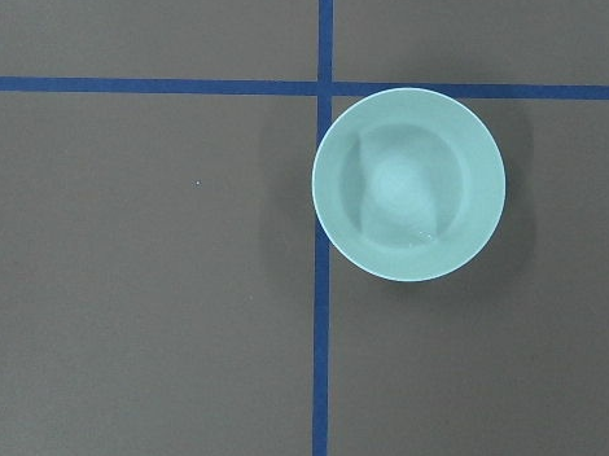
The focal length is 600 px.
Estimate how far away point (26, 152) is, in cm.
41.7
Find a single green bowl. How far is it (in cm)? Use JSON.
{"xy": [408, 183], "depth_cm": 41.6}
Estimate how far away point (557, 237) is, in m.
0.42
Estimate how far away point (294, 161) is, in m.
0.42
